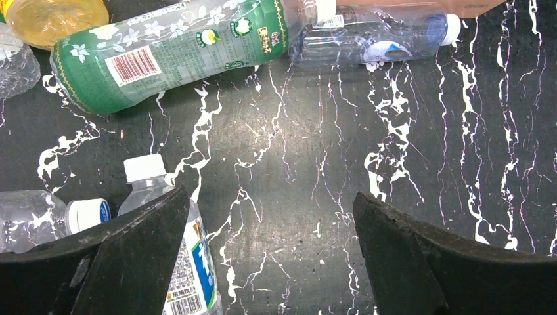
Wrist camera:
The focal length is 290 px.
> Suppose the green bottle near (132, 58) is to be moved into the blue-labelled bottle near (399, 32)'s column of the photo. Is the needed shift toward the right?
yes
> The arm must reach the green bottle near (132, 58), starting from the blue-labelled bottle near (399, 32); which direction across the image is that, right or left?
left
